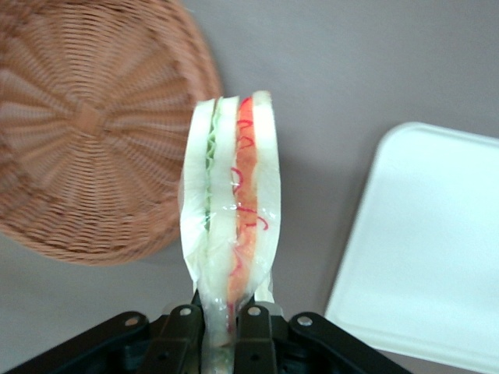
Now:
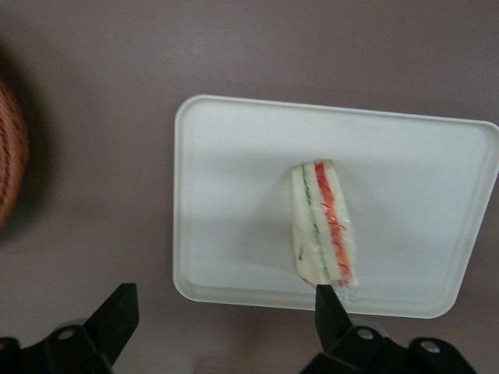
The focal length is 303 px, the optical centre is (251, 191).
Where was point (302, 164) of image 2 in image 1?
out of view
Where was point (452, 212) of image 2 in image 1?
out of view
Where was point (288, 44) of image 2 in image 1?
out of view
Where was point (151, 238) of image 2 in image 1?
[308, 268]
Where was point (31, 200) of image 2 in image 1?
hidden
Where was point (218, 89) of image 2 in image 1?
[431, 119]
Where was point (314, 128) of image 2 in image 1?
out of view
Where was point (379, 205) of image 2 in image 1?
out of view
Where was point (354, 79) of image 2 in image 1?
out of view
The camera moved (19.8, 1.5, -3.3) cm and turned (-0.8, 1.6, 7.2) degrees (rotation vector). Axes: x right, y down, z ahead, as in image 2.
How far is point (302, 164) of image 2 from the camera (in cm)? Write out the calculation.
In image 1: out of view, so can't triangulate
Depth ≈ 36.0 cm
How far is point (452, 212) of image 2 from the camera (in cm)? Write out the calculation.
In image 1: out of view, so can't triangulate
Depth ≈ 37.4 cm
